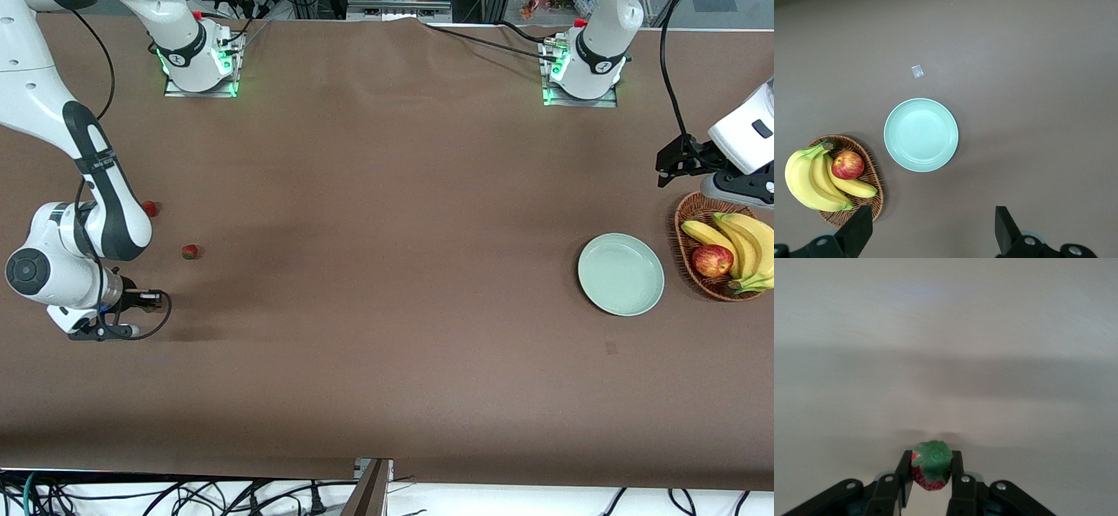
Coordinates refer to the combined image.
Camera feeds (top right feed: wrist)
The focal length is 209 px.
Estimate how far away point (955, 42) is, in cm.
53.4
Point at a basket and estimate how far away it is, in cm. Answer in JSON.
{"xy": [873, 177], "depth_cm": 58.9}
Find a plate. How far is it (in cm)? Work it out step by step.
Pixel: (921, 134)
Opposite edges: (883, 135), (958, 135)
Apparent size = 958 - 883 = 75 px
Real size ≈ 19.9 cm
Depth = focal length × real size / apparent size = 209 × 19.9 / 75 = 55.5 cm
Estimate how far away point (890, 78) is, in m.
0.556
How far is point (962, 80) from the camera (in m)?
0.548
